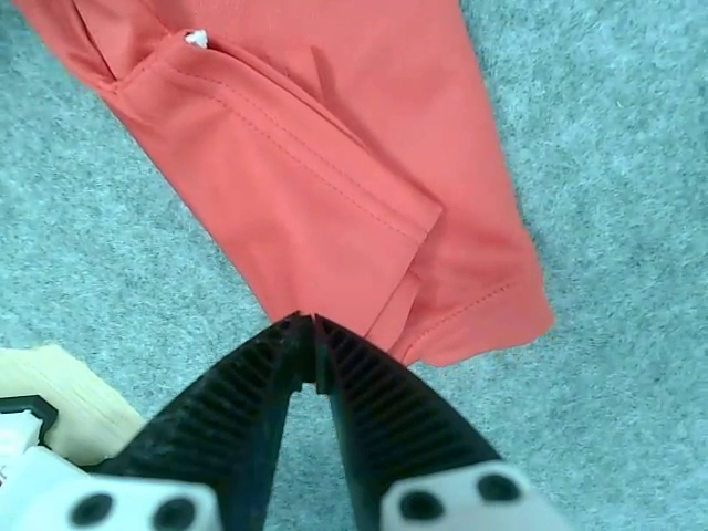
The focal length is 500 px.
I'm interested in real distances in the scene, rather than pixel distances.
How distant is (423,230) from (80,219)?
14.3 cm

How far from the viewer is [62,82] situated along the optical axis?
18.9 cm

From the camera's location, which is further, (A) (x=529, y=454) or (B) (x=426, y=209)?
(A) (x=529, y=454)

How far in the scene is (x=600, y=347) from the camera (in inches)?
9.36

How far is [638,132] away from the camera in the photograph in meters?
0.20

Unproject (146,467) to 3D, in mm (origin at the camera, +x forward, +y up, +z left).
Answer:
(82, -34, 33)

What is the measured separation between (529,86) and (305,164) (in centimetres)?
8.8

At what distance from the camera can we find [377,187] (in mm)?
194

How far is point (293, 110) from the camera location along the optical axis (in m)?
0.18

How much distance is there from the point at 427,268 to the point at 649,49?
11.3 cm

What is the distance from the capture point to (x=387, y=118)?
0.19m

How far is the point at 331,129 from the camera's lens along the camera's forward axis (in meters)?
0.19

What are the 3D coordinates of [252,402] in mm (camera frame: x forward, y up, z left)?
(99, -28, 19)

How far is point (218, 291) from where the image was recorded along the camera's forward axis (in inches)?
8.90

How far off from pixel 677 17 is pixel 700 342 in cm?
14.6

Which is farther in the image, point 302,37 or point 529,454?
point 529,454

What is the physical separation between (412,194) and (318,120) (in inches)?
1.78

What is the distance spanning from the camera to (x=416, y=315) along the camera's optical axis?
0.718ft

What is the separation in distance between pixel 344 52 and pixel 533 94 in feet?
0.24

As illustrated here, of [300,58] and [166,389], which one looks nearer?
[300,58]

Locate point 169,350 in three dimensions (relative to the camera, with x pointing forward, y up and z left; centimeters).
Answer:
(23.9, -4.3, 8.4)
